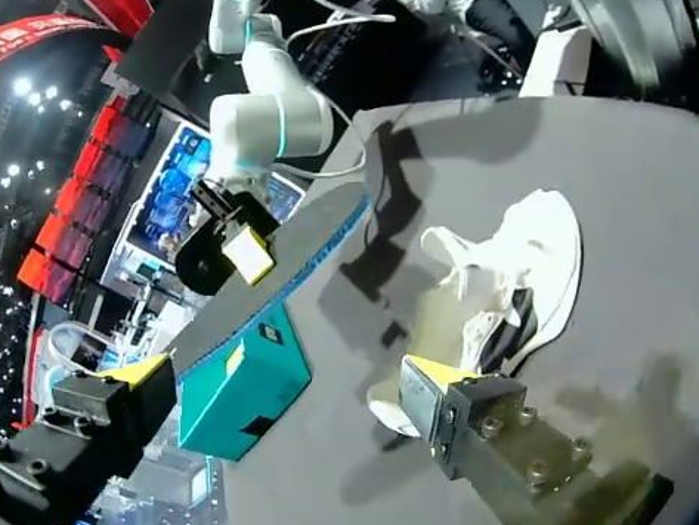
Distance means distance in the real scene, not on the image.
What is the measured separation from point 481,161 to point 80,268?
757.4 centimetres

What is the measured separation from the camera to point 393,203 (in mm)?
604

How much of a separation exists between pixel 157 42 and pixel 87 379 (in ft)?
8.635

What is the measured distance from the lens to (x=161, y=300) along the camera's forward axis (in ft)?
18.793

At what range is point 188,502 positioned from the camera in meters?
2.865

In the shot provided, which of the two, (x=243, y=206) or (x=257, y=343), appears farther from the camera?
(x=257, y=343)

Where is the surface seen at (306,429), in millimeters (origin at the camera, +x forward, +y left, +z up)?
(477, 63, -286)

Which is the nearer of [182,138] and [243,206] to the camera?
[243,206]

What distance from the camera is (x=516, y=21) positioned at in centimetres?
84.2

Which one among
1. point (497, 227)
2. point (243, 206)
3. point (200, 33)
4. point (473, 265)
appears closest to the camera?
point (473, 265)

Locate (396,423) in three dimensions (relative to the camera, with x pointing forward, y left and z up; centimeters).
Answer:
(25.5, -4.7, -14.5)

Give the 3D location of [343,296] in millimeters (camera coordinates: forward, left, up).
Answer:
(591, 11, -64)

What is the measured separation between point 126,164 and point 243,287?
6814 millimetres

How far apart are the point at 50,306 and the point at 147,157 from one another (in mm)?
4337

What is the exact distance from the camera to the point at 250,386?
0.495 m

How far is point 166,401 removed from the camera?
0.090 metres

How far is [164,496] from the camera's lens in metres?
2.758

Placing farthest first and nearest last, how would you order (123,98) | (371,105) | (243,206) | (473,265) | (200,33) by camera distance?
(123,98)
(371,105)
(200,33)
(243,206)
(473,265)

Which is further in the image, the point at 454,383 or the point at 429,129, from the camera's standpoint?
the point at 429,129

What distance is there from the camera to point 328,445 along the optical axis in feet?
1.383

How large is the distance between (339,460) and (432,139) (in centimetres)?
59.4

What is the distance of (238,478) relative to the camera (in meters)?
0.530

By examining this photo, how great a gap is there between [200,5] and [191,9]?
8.3 cm
